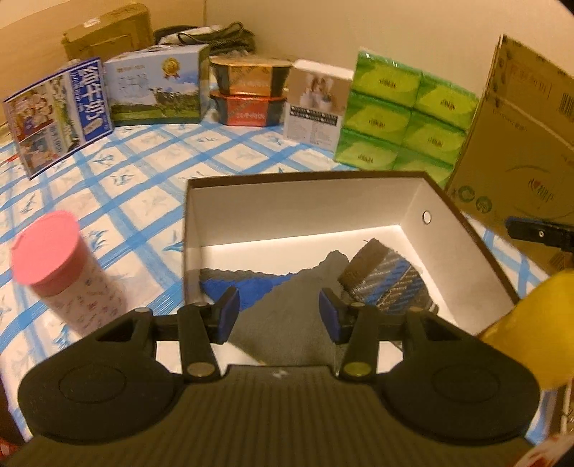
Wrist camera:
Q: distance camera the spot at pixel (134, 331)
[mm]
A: I'd say 71 mm.
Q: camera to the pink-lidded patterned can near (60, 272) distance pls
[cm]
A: Roughly 17.3 cm.
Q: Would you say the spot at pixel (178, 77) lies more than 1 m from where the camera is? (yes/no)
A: no
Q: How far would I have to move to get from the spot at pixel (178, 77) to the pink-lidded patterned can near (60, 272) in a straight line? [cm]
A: Looks like 57.3 cm.
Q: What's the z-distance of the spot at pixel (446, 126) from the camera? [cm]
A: Looks like 44.1 cm.
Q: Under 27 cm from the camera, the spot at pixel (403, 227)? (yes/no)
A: no
